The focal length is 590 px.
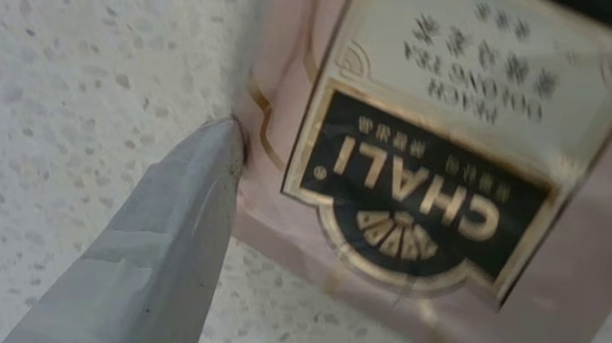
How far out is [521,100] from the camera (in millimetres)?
106

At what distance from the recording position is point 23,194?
5.87 inches

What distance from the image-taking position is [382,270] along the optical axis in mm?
131

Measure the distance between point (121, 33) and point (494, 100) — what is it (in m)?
0.074

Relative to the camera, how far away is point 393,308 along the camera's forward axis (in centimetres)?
13.6

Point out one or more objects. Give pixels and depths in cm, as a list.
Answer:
- CHALI tea sachet (476,61): 10.6 cm

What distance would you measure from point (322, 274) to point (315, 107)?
4.0 cm

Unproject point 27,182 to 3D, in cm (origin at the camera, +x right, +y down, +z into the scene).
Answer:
(-6.2, 0.3, 14.7)

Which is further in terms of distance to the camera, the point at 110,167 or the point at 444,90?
the point at 110,167

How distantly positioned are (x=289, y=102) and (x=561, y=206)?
60mm

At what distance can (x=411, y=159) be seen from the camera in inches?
4.61

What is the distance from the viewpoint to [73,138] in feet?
0.456

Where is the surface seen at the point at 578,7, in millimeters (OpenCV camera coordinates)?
(48, -29, 98)

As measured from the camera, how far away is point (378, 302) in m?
0.137

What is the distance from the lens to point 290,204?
0.139 m

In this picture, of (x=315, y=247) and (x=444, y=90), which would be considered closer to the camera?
(x=444, y=90)
